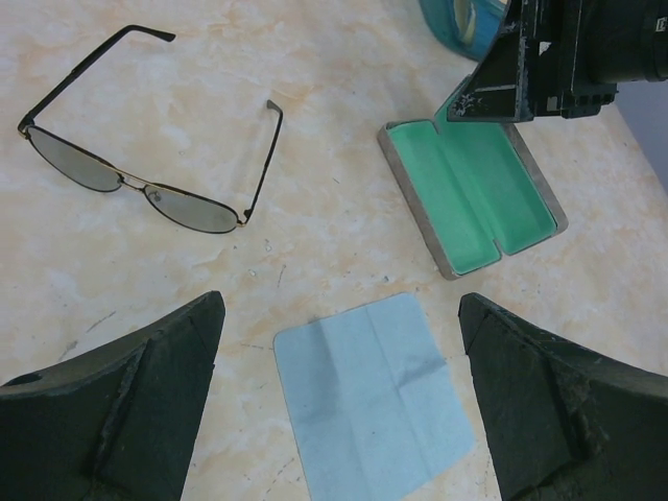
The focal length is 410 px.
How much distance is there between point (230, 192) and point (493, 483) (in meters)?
0.304

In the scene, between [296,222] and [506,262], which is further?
[506,262]

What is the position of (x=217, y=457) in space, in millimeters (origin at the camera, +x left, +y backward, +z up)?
(75, -249, -127)

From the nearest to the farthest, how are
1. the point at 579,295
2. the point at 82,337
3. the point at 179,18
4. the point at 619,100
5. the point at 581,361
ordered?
the point at 581,361
the point at 82,337
the point at 179,18
the point at 579,295
the point at 619,100

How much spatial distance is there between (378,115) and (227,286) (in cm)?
23.5

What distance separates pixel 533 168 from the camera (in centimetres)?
33.9

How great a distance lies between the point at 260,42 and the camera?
0.385 meters

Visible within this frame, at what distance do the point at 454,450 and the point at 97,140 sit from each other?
0.352 meters

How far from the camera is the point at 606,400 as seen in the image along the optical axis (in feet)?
0.218

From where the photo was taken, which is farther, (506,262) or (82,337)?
(506,262)

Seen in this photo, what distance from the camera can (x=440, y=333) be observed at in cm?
34.5

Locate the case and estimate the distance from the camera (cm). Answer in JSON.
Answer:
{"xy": [475, 192], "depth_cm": 37.7}

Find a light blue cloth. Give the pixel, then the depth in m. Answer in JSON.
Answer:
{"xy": [371, 391], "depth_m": 0.302}

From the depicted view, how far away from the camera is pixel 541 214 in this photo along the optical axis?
0.334 metres

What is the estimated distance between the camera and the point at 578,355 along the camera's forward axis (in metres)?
0.088

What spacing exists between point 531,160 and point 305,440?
284mm

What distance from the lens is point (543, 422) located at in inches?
3.45

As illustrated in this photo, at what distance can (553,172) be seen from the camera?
0.492m

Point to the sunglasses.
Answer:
[134,183]

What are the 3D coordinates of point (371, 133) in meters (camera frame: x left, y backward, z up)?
(-0.031, -0.397, 0.115)
